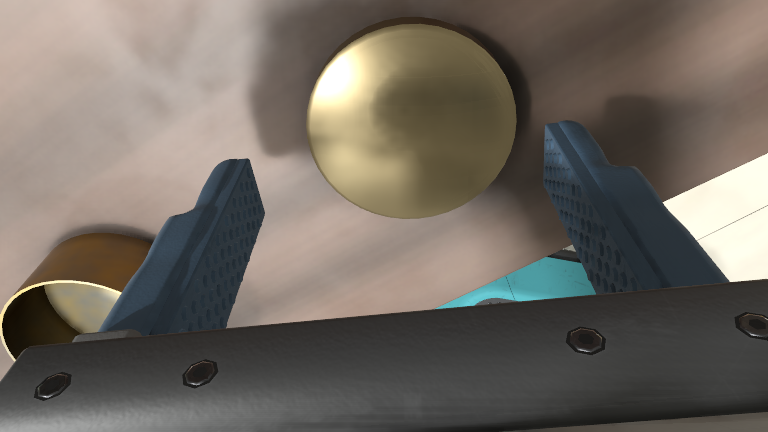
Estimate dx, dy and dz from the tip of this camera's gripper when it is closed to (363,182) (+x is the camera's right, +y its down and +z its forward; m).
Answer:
(-0.011, 0.002, 0.027)

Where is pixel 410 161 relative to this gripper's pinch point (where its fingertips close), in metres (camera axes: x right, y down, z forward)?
(0.005, -0.005, 0.023)

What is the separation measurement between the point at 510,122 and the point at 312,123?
0.06 metres

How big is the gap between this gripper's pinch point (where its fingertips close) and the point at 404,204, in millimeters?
34

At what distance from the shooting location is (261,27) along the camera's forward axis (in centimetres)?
17.2

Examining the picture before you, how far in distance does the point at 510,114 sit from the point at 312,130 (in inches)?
2.53

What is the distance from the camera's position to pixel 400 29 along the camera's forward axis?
16.3 cm

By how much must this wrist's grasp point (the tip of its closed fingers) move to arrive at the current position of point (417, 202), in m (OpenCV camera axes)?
(0.008, 0.009, 0.032)

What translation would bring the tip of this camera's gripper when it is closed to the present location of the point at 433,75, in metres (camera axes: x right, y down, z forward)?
(0.011, -0.030, 0.007)

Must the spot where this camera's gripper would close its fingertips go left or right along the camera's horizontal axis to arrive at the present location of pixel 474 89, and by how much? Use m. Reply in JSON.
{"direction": "right", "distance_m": 0.024}

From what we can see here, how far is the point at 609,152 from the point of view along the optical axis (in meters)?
0.20

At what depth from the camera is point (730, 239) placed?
1.19 meters

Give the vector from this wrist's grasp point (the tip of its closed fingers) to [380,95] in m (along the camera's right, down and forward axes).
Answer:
(-0.005, -0.025, 0.010)

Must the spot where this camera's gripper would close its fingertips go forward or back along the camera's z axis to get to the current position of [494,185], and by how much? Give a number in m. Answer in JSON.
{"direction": "forward", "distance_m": 0.039}

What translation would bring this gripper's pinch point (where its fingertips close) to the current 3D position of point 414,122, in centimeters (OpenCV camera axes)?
(0.6, -1.7, 1.5)

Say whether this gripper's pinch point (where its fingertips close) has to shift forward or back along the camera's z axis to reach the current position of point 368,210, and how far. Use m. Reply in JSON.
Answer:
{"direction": "forward", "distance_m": 0.034}

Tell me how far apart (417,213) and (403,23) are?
6.6cm

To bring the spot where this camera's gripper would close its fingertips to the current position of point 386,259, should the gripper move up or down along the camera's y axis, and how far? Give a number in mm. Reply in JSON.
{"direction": "down", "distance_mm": 31}

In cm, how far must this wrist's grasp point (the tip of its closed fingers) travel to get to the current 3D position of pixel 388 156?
2.3

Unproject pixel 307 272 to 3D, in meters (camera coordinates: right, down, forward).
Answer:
(-0.031, 0.023, 0.225)
